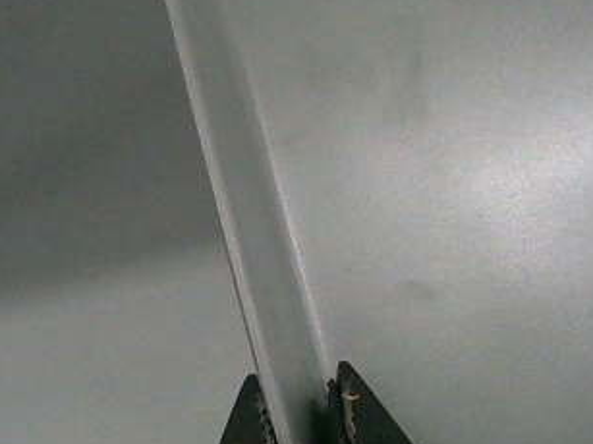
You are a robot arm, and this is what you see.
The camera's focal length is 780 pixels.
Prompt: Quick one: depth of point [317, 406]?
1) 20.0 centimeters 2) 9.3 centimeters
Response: 2) 9.3 centimeters

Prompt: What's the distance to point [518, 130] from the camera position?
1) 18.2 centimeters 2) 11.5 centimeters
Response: 2) 11.5 centimeters

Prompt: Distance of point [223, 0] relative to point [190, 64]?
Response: 1.6 centimeters

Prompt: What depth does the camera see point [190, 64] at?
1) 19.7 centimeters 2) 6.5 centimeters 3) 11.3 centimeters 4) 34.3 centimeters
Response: 3) 11.3 centimeters

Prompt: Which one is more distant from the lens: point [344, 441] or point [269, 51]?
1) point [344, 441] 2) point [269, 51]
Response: 2) point [269, 51]

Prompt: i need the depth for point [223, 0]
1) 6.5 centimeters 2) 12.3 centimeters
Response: 2) 12.3 centimeters

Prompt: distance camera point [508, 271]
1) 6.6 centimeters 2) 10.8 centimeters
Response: 2) 10.8 centimeters

